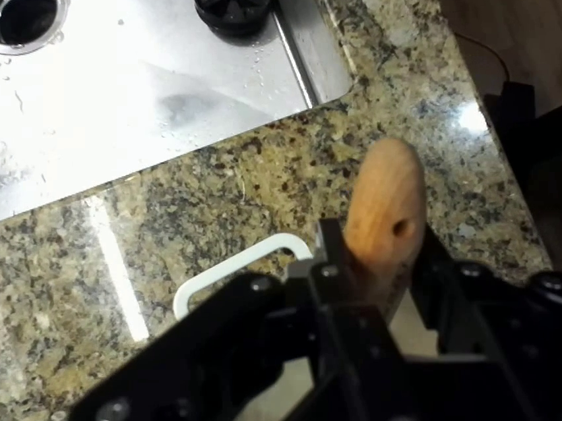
Question: Find the depth of the point at (4, 240). (in millimetres) Roughly is fine. Just the number.
Answer: 358

Question: what is distance of the point at (382, 298) to the camera
(in millimetres) Roughly is fine. Just the number.
Answer: 150

Question: distance between the point at (96, 326) and the point at (382, 298)? (in millimetres) Roughly is fine. Just the number.
Answer: 270

Question: From where the camera stands, is the point at (10, 124) or the point at (405, 415) closer?
Answer: point at (405, 415)

Question: Say which is nearer to the lens: the point at (96, 326) or the point at (236, 118).
Answer: point at (96, 326)

Question: I'd like to know the distance between the point at (236, 118) and the point at (4, 240). (in millimetres) Roughly is fine. Just the number.
Answer: 266

Question: Is distance camera to the point at (271, 75) smaller than 1300 millimeters?
Answer: yes

